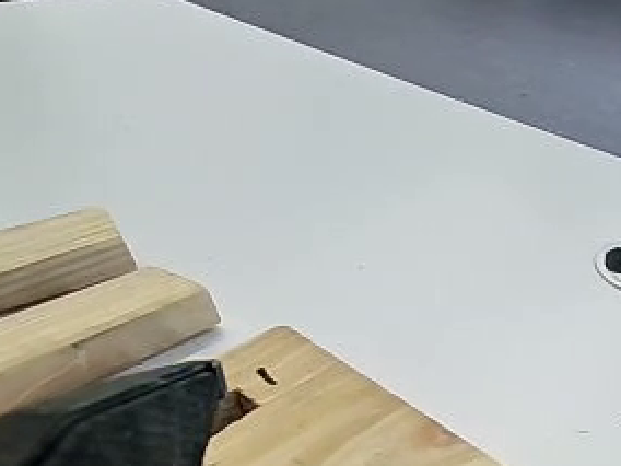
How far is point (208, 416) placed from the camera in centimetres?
9.9

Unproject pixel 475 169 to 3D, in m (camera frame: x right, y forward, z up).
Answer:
(0.110, 0.445, 0.044)

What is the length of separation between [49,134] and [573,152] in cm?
35.6

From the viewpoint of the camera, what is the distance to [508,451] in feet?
0.739

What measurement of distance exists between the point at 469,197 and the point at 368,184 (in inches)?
2.53

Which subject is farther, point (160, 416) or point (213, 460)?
point (213, 460)

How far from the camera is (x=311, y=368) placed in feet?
0.770

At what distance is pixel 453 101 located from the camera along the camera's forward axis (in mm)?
556

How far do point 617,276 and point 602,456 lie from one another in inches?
5.15

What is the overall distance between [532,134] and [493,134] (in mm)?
31

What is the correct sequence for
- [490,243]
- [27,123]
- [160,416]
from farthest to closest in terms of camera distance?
1. [27,123]
2. [490,243]
3. [160,416]

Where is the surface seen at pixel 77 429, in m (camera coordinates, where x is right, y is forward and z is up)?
(-0.023, 0.073, -0.020)

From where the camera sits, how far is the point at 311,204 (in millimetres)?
406

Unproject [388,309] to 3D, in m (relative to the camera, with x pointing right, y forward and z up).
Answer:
(0.035, 0.309, -0.035)

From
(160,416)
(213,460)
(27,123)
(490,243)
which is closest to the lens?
(160,416)

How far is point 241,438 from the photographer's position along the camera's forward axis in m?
0.207

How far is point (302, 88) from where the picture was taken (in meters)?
0.582

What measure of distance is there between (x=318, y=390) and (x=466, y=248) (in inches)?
6.40

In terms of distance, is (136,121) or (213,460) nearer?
(213,460)

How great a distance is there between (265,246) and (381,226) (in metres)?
0.065

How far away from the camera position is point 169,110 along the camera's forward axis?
542mm

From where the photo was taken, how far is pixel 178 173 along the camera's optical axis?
44.6 cm
